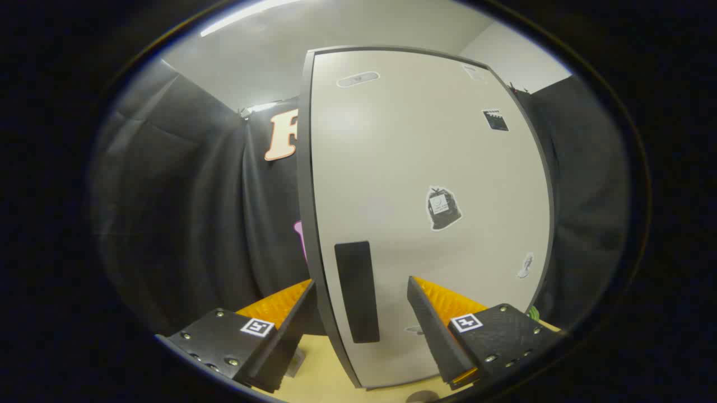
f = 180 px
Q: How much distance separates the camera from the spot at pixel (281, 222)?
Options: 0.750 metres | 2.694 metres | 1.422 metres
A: 0.750 metres
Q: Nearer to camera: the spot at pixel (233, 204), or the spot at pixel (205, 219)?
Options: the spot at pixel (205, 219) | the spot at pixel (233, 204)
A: the spot at pixel (205, 219)
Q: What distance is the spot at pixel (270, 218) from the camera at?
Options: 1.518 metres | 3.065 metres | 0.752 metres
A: 0.752 metres
